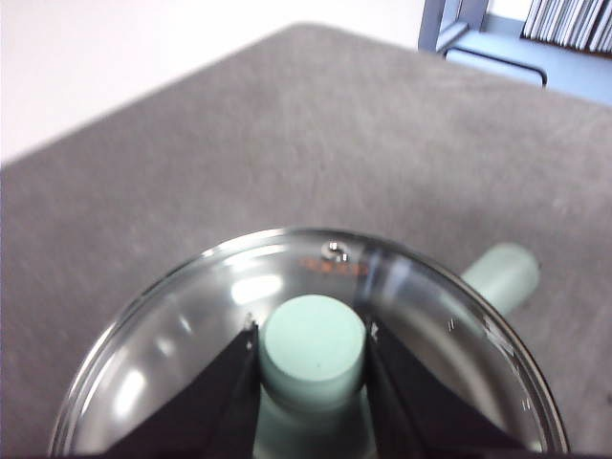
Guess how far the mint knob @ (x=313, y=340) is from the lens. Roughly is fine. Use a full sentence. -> By my estimate, the mint knob @ (x=313, y=340) is 11 cm from the camera.
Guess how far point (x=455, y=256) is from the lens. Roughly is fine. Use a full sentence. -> By my estimate, point (x=455, y=256) is 41 cm from the camera.
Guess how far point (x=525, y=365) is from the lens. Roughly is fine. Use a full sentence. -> By my estimate, point (x=525, y=365) is 15 cm from the camera.
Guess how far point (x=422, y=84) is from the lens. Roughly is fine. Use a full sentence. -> By my estimate, point (x=422, y=84) is 67 cm from the camera.
